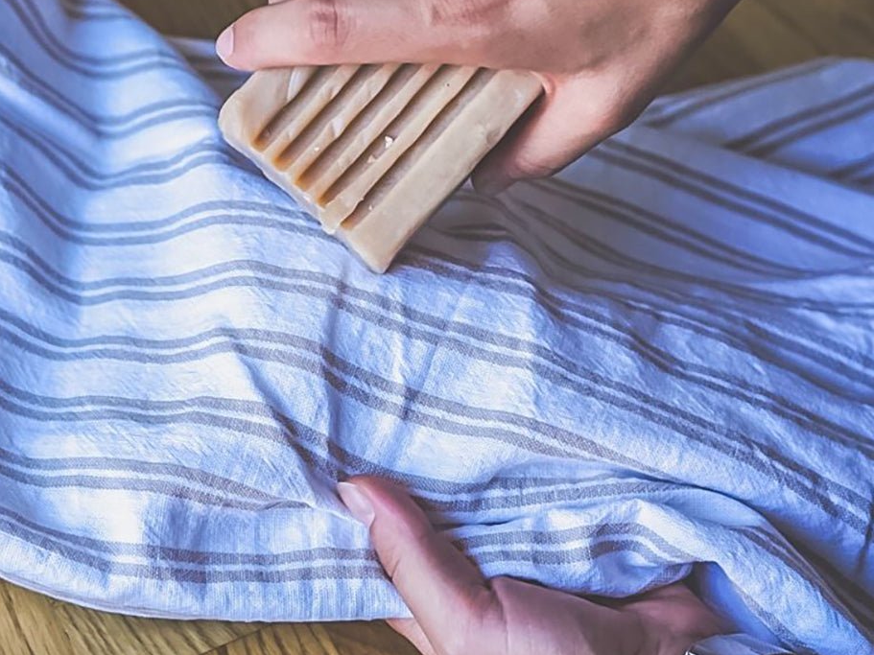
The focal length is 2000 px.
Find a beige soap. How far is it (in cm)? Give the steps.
Pixel: (372, 140)
Endpoints: (230, 143), (529, 105)
Span in pixels = √((529 - 230)² + (143 - 105)²) = 301 px
Physical span ≈ 7.7 cm
Depth = focal length · physical span / span in pixels = 2000 · 7.7 / 301 = 51.2 cm
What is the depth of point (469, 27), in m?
0.503
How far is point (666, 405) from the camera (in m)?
0.539
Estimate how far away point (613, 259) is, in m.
0.610
